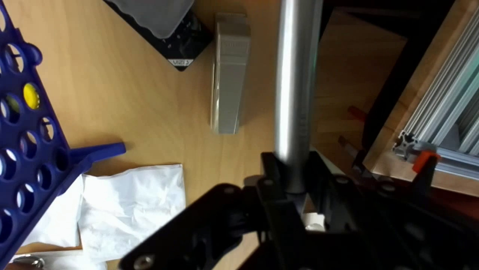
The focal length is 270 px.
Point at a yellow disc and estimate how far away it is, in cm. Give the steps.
Location: (31, 96)
Opposite edges: (25, 84), (37, 108)
Apparent span = √((37 - 25)² + (108 - 84)²) = 27 px
True span ≈ 2.4 cm
Depth = focal length · true span / apparent span = 270 · 2.4 / 27 = 24.0 cm
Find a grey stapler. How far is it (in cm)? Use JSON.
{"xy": [231, 79], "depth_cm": 28.8}
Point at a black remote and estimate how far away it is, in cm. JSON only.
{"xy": [187, 43], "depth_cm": 28.4}
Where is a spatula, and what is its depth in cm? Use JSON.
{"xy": [298, 82], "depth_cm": 13.5}
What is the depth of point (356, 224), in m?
0.091
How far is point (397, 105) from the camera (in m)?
0.434
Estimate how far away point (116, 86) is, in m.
0.330
